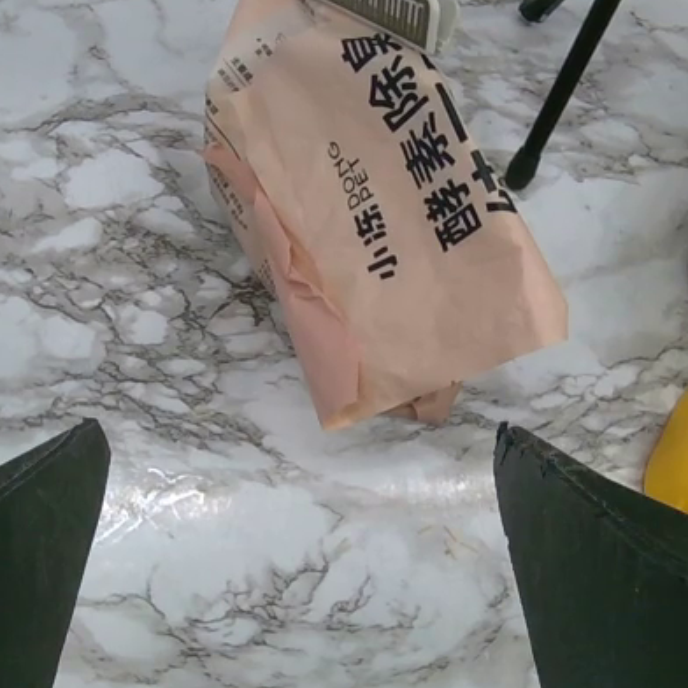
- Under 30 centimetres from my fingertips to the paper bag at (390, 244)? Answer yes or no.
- Yes
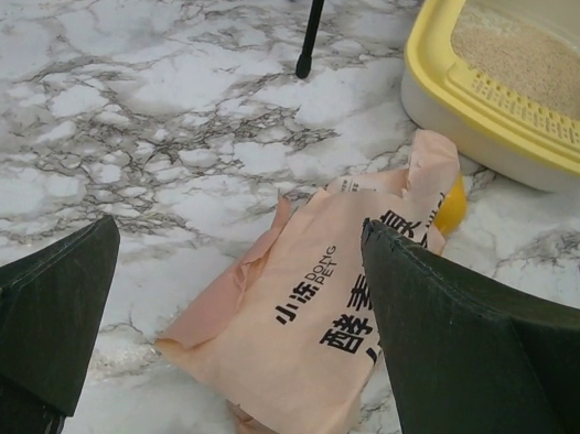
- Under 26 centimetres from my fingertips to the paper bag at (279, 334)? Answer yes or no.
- Yes
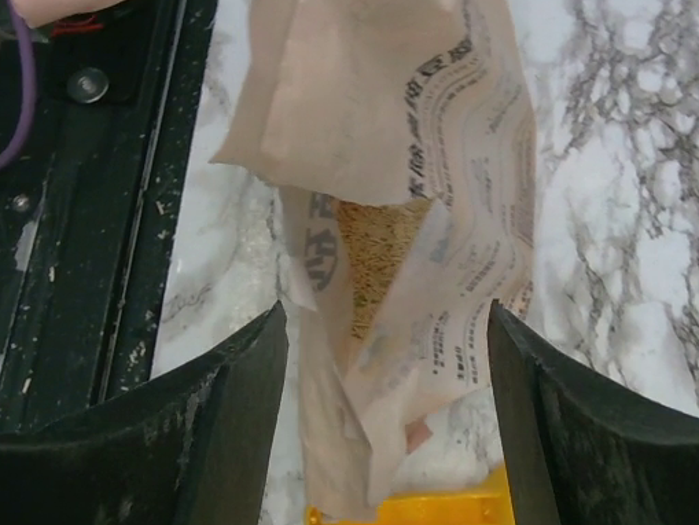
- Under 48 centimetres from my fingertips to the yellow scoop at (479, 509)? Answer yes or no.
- Yes
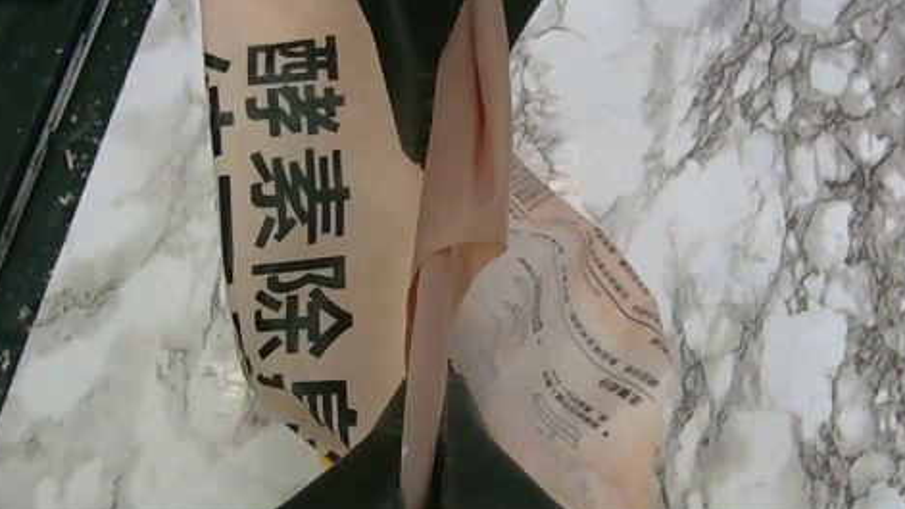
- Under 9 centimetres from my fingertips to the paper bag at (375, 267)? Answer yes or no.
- Yes
